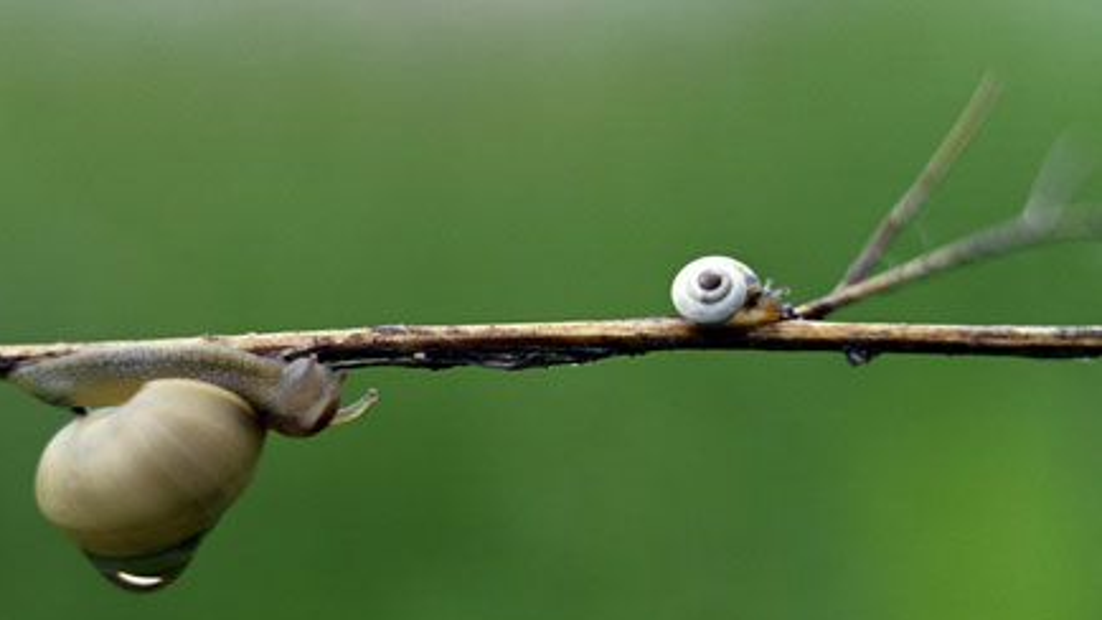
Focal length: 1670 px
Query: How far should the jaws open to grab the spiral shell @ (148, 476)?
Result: 0.019 m
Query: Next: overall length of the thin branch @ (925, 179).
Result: 0.021 m
